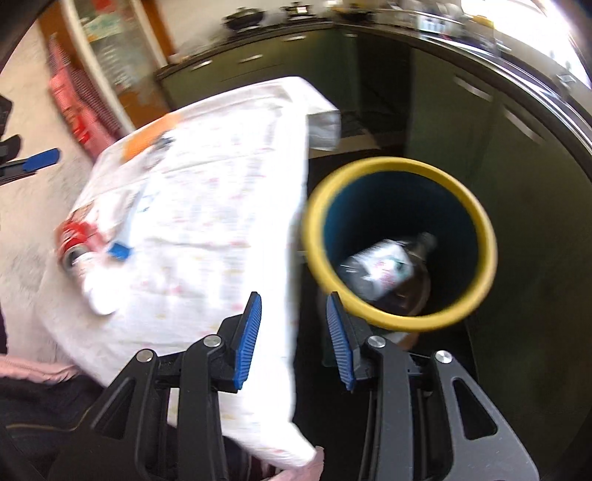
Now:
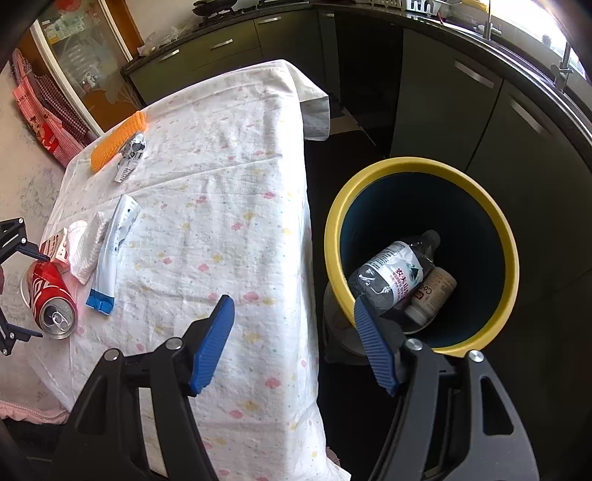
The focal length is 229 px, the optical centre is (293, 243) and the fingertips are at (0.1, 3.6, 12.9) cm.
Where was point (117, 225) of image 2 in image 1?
[143, 195]
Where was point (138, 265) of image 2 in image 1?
[158, 224]
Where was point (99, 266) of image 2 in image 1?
[125, 225]
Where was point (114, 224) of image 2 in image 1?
[142, 195]
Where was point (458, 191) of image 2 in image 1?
[441, 190]
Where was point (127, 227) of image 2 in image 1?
[151, 198]
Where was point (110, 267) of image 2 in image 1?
[133, 225]
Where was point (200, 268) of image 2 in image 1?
[204, 225]
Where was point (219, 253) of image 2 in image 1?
[220, 214]
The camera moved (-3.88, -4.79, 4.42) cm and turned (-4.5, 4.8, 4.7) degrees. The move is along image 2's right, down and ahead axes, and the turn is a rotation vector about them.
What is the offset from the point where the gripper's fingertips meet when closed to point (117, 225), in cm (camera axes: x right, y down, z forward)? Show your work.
Same point in image 1: (143, 195)
Lens distortion: too large to triangulate
Depth ≈ 18.0 cm
Right of the camera ≈ -17.8 cm
Down from the camera ≈ -1.8 cm
From the fingertips = (right, down, depth) - fingertips = (-17.8, -1.8, 18.0) - (0.1, 3.6, 12.9) = (-17.9, -5.4, 5.1) cm
If I closed now, would that point be between the fingertips? no
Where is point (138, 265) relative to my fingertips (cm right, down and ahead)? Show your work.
Same point in image 1: (158, 224)
Lens distortion: too large to triangulate
Depth ≈ 18.6 cm
Right of the camera ≈ -15.1 cm
Down from the camera ≈ 2.1 cm
From the fingertips = (right, down, depth) - fingertips = (-15.1, 2.1, 18.6) - (0.1, 3.6, 12.9) = (-15.2, -1.5, 5.7) cm
If I closed now, would that point be between the fingertips? no
